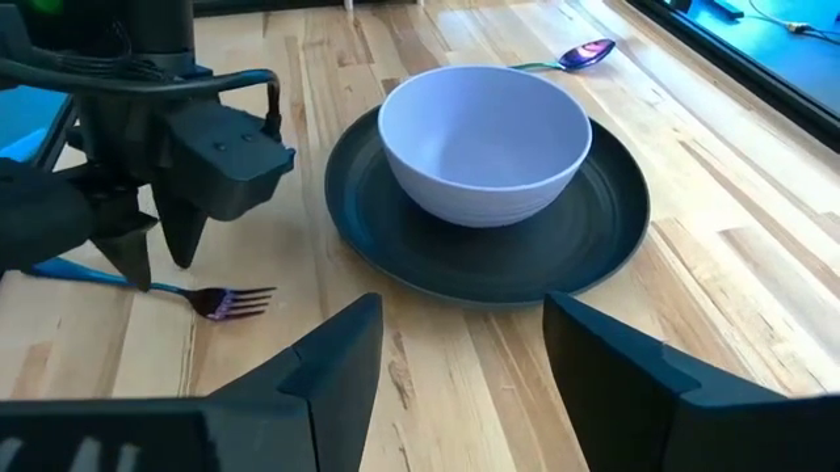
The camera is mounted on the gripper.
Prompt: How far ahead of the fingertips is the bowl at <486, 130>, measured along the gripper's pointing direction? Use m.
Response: Close to 0.287 m.

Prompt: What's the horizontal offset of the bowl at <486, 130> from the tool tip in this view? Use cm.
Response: 3.9 cm right or so.

